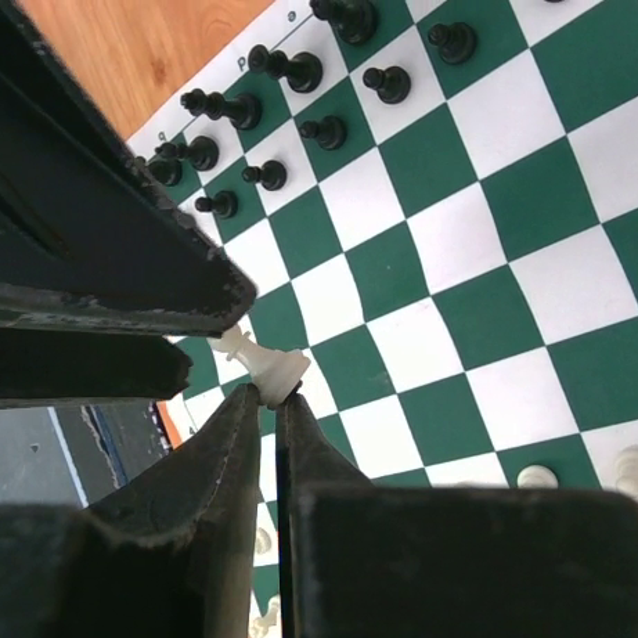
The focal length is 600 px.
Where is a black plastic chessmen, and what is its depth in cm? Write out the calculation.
Position in the image: (390, 82)
Edges: (364, 85), (410, 85)
Apparent size = 410 − 364 = 46 px
Physical size ≈ 2.1 cm
Depth = focal length × physical size / apparent size = 600 × 2.1 / 46 = 27.4 cm
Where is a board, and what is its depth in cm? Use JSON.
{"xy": [550, 270], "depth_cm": 23.4}
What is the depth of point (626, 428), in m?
0.226
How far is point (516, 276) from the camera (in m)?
0.243
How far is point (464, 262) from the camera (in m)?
0.255
